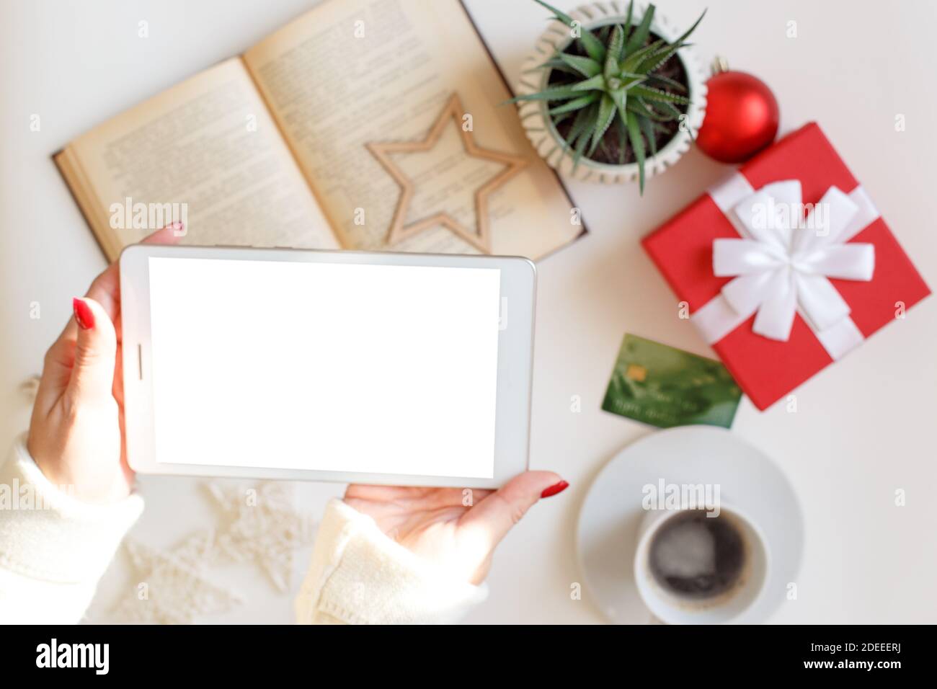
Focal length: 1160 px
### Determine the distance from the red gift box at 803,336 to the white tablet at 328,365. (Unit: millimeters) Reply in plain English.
A straight line from the red gift box at 803,336 to the white tablet at 328,365 would be 285 mm long.

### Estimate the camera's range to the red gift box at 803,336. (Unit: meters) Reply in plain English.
The camera sees the red gift box at 803,336 at a depth of 0.697 m.

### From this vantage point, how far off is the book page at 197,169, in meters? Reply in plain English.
The book page at 197,169 sits 0.725 m from the camera.

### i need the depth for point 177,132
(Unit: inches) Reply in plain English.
The distance between the lens and point 177,132 is 28.4 in.

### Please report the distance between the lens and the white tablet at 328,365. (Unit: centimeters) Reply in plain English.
From where the picture was taken, the white tablet at 328,365 is about 65.4 cm away.

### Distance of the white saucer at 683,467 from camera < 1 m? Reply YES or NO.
YES.

